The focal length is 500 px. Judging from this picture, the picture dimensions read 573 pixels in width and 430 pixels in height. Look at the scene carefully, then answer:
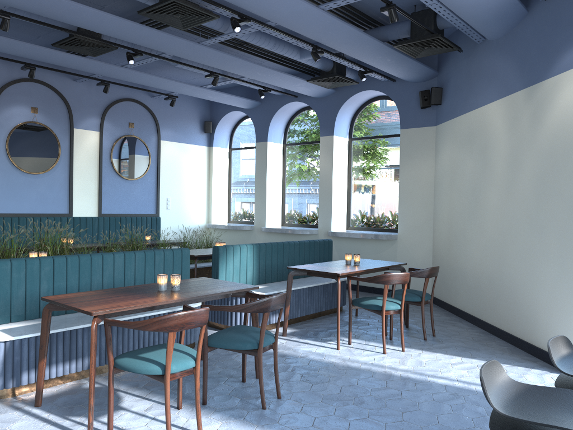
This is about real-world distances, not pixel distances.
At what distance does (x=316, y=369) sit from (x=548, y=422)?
2.91 metres

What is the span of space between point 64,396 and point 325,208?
5938 millimetres

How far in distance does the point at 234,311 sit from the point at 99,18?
3854 mm

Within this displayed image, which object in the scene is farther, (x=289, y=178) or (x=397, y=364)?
(x=289, y=178)

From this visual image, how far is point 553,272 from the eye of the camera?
4591 mm

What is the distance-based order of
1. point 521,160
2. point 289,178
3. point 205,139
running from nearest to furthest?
point 521,160 < point 289,178 < point 205,139

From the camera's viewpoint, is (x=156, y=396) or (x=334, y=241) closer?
(x=156, y=396)

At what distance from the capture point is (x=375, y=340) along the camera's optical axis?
5.29m

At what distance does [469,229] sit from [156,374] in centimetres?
469

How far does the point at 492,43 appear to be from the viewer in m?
5.83

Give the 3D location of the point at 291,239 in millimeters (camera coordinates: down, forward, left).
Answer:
(461, 9394, -101)

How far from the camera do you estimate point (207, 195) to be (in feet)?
35.8

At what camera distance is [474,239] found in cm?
619

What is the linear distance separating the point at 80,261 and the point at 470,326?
14.8 ft

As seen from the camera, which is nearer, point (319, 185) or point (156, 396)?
point (156, 396)

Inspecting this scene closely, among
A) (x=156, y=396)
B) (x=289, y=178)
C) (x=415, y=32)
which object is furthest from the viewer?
(x=289, y=178)

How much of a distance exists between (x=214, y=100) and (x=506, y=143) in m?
5.62

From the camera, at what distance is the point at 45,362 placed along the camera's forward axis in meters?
3.40

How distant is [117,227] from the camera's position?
9173 mm

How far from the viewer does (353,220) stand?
9.09 m

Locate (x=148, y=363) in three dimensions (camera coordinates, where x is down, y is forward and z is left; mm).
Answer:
(875, 2934, 815)

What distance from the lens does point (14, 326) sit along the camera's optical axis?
150 inches

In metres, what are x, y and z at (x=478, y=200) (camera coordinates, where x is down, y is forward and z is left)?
(-0.18, 6.11, -2.37)
